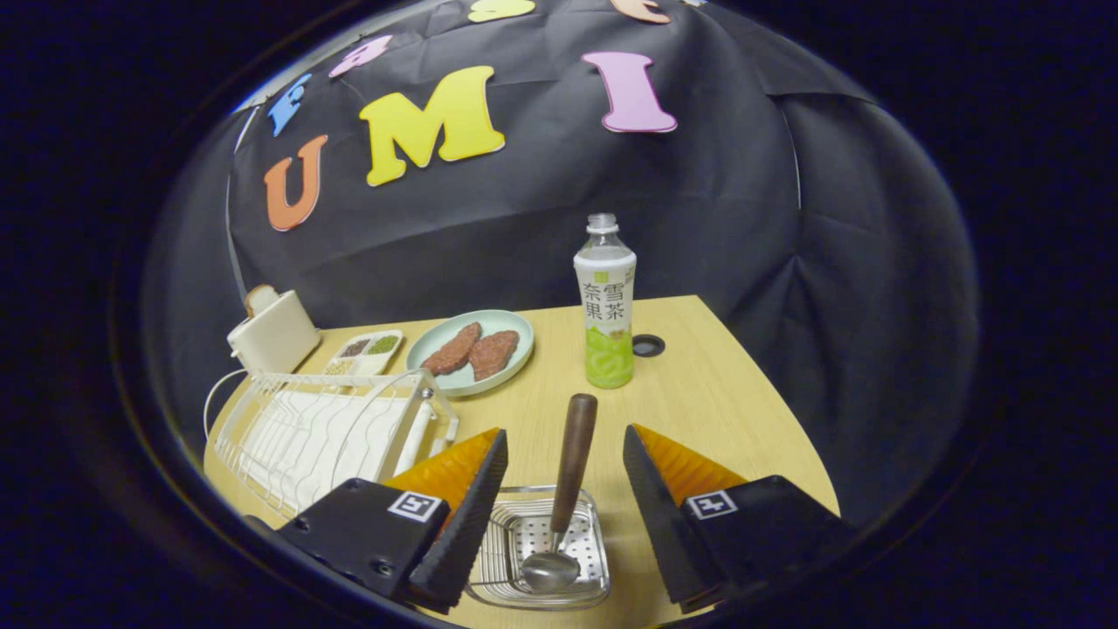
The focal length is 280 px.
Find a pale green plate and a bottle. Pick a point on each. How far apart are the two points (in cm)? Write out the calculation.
Pale green plate: at (499, 320), depth ~ 47.3 cm
Bottle: at (603, 259), depth ~ 23.4 cm
Offset in the image plane ~ 15.9 cm
Depth offset = 47.3 - 23.4 = 23.9 cm
Distance = sqrt(offset in the image plane**2 + depth offset**2) = sqrt(15.9**2 + 23.9**2) = 28.7 cm
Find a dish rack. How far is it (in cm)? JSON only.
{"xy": [355, 429], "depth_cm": 24.8}
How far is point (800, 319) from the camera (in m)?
0.529
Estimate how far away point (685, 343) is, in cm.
37.7
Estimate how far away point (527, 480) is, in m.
0.207
